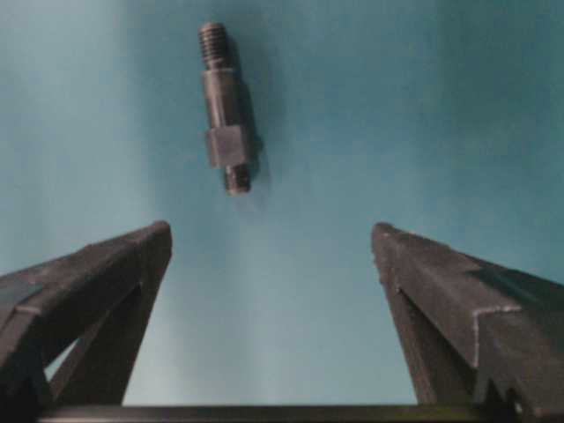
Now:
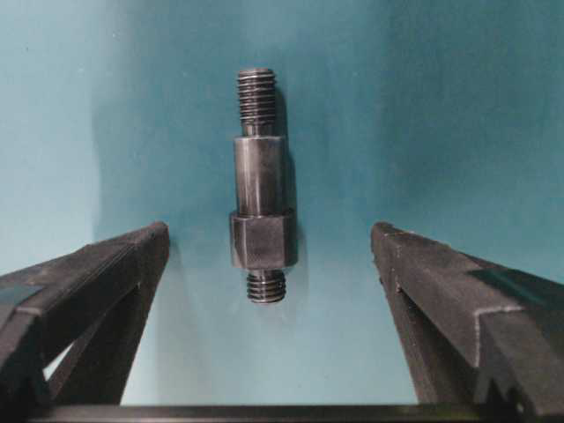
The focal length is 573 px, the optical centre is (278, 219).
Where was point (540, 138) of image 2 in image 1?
[419, 42]
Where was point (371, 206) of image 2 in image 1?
[298, 109]
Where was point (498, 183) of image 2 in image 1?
[392, 80]
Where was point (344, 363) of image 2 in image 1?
[296, 236]
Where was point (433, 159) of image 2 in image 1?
[339, 68]
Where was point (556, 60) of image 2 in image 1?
out of view
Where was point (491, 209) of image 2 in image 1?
[390, 101]
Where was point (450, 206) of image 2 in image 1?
[359, 102]
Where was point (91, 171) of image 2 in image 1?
[91, 105]
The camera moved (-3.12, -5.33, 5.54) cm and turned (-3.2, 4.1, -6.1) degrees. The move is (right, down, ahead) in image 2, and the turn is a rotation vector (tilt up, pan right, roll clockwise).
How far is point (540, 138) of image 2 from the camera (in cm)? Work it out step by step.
In image 1: (419, 42)
Lens distortion: small
With the camera's turn undone = (419, 42) rotated by (3.2, -4.1, 6.1) degrees = (398, 24)
Parallax in x = 398 − 540 = -142 px
Pixels from centre = 398 − 278 = 120 px
Depth = (focal length × move right − pixels from centre × move ahead) / parallax = (573 × (-3.12) − 120 × 5.54) / (-142) = (-1787.76 − 664.8) / (-142) = -2452.56 / (-142) = 17.3 cm
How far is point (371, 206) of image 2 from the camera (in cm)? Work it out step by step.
In image 1: (298, 109)
Lens distortion: small
With the camera's turn undone = (298, 109) rotated by (3.2, -4.1, 6.1) degrees = (270, 76)
Parallax in y = 76 − 206 = -130 px
Pixels from centre = 76 − 219 = -143 px
Depth = (focal length × move down − pixels from centre × move ahead) / parallax = (573 × (-5.33) − (-143) × 5.54) / (-130) = (-3054.09 − (-792.22)) / (-130) = -2261.87 / (-130) = 17.4 cm
